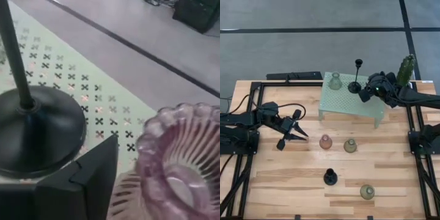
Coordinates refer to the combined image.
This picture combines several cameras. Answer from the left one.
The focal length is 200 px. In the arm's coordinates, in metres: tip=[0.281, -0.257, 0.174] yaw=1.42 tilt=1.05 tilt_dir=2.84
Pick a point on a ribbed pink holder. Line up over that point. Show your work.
Ribbed pink holder: at (204, 165)
Going straight down, the gripper lands at: (140, 169)
Gap right in the image ≈ 0.012 m
Gap up in the image ≈ -0.019 m, after correcting for the viewing angle (in raw pixels, the point is above the landing spot)
Image right, in the arm's axes = (cos(yaw), sin(yaw)) = (cos(1.42), sin(1.42)) = (0.150, 0.989)
Image up, in the arm's axes = (-sin(yaw), cos(yaw)) = (-0.989, 0.150)
Move = gap right · image right + gap up · image up = 0.012 · (0.150, 0.989) + (-0.019) · (-0.989, 0.150) = (0.021, 0.009) m
Goal = tip + move = (0.281, -0.257) + (0.021, 0.009) = (0.302, -0.248) m
Distance to move = √(0.021² + 0.009²) = 0.023 m
Lined up before moving (within 0.02 m)? 0.023 ≥ 0.02, so no
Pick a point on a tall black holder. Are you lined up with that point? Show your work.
Tall black holder: at (27, 132)
Going straight down, the gripper lands at: (140, 169)
Gap right in the image ≈ -0.073 m
Gap up in the image ≈ 0.009 m
Image right, in the arm's axes = (cos(yaw), sin(yaw)) = (cos(1.42), sin(1.42)) = (0.150, 0.989)
Image up, in the arm's axes = (-sin(yaw), cos(yaw)) = (-0.989, 0.150)
Move = gap right · image right + gap up · image up = -0.073 · (0.150, 0.989) + 0.009 · (-0.989, 0.150) = (-0.020, -0.071) m
Goal = tip + move = (0.281, -0.257) + (-0.020, -0.071) = (0.261, -0.328) m
Distance to move = √((-0.020)² + (-0.071)²) = 0.074 m
Lined up (within 0.02 m)? 0.074 ≥ 0.02, so no
